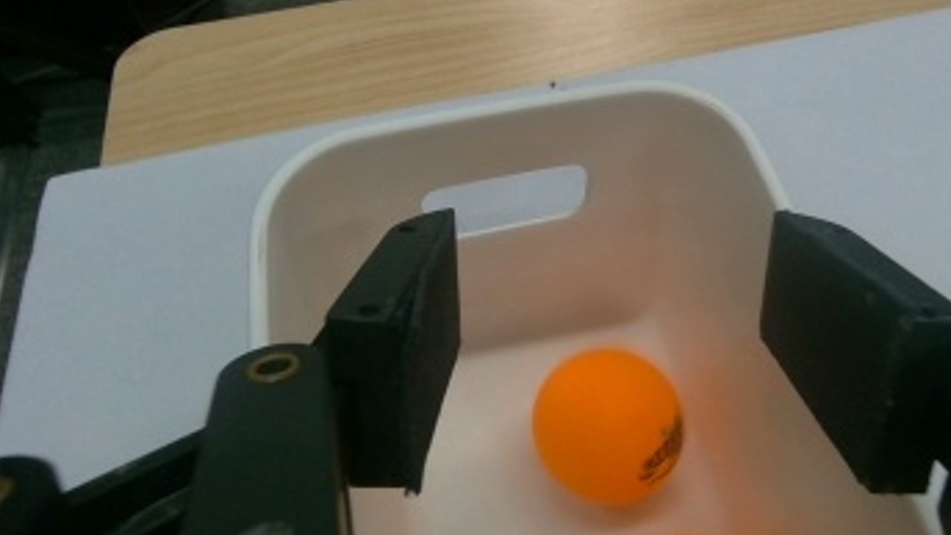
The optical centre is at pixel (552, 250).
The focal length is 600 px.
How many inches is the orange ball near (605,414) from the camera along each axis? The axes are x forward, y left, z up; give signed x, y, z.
(6.1, -0.5, -1.7)

